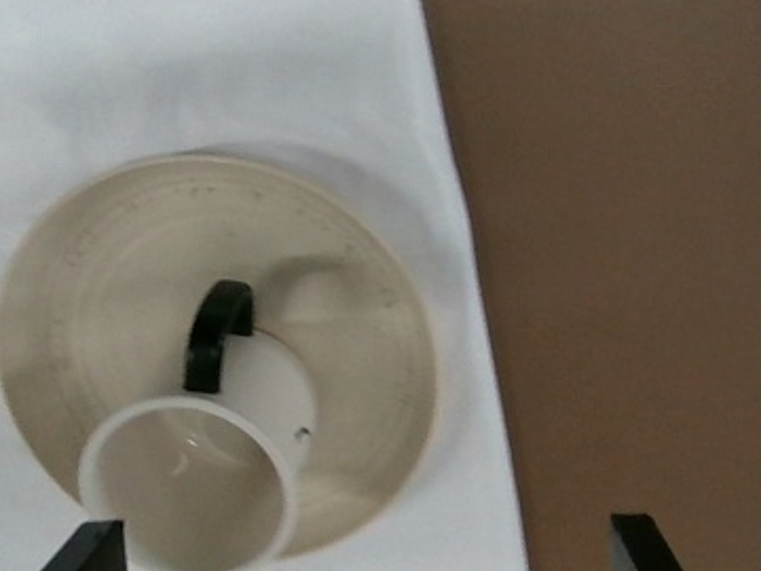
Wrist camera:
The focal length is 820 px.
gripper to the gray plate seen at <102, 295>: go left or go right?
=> Left
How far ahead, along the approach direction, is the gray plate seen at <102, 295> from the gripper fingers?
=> Around 26.8 cm
